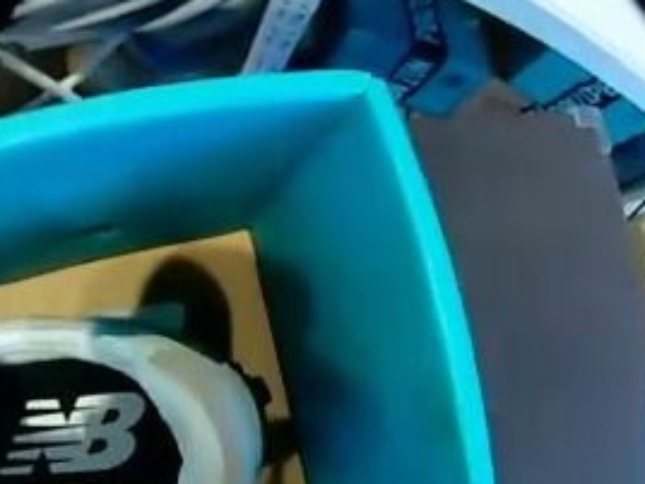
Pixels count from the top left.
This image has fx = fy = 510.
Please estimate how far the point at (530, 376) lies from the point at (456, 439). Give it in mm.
215 mm.
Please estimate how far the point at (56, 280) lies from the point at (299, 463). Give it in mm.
146 mm.
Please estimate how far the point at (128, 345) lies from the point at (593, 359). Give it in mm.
328 mm.
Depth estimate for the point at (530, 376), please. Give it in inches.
11.9 in.
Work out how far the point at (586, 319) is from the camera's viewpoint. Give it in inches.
13.0 in.
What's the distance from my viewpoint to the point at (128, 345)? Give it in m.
0.124 m.
